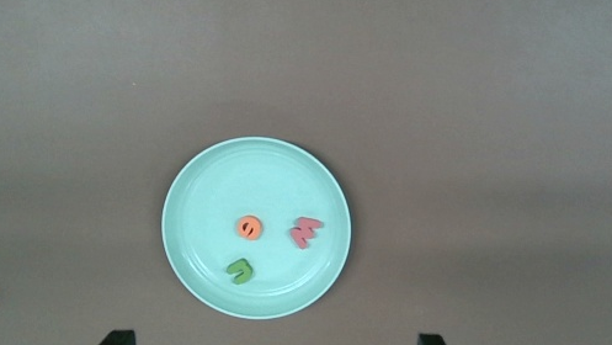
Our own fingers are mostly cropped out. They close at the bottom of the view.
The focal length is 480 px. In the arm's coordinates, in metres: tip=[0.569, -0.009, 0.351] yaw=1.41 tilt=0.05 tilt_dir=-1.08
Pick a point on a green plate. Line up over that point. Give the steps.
Green plate: pixel (255, 176)
Going straight down, the gripper lands at: (311, 180)
Gap right in the picture ≈ -0.059 m
Gap up in the picture ≈ 0.004 m
Picture right, in the arm's axes = (cos(yaw), sin(yaw)) = (cos(1.41), sin(1.41)) = (0.160, 0.987)
Picture up, in the arm's axes = (-sin(yaw), cos(yaw)) = (-0.987, 0.160)
Move = gap right × picture right + gap up × picture up = -0.059 × (0.160, 0.987) + 0.004 × (-0.987, 0.160) = (-0.013, -0.058) m
Goal = tip + move = (0.569, -0.009) + (-0.013, -0.058) = (0.556, -0.067) m
Length of the move = √((-0.013)² + (-0.058)²) = 0.059 m
Lined up to begin with (within 0.02 m)? 0.059 ≥ 0.02, so no
